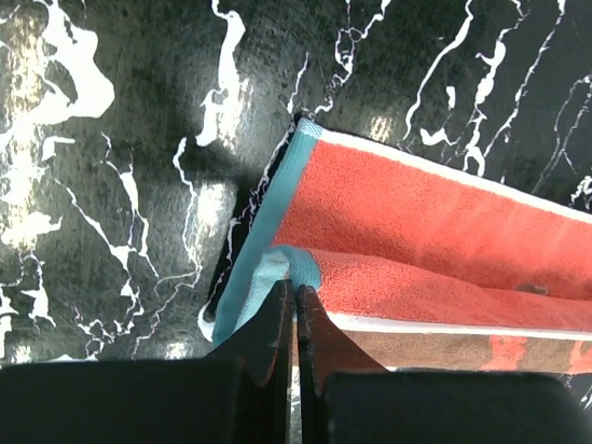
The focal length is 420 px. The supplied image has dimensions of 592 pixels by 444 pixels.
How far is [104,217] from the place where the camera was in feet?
0.581

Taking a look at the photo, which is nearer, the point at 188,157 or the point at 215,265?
the point at 188,157

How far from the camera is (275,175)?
7.59 inches

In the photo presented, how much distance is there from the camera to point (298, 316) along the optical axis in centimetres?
10.9

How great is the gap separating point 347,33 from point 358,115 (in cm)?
3.5

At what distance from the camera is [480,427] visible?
0.099ft

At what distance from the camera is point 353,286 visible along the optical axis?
6.51 inches

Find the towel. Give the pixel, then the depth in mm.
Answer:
(441, 234), 242 mm

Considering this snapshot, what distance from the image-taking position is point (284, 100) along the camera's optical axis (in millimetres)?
180

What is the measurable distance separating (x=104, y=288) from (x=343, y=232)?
118mm

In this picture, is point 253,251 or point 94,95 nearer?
point 94,95

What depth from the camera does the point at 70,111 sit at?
15.6 centimetres

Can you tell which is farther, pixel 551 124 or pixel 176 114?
pixel 551 124

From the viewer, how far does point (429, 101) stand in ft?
0.664

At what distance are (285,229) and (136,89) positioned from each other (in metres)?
0.089

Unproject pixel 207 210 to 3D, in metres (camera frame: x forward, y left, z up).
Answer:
(0.191, 0.040, 0.005)

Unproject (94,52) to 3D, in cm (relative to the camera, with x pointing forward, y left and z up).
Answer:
(15.0, 7.1, 6.0)

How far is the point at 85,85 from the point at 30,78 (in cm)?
1.7
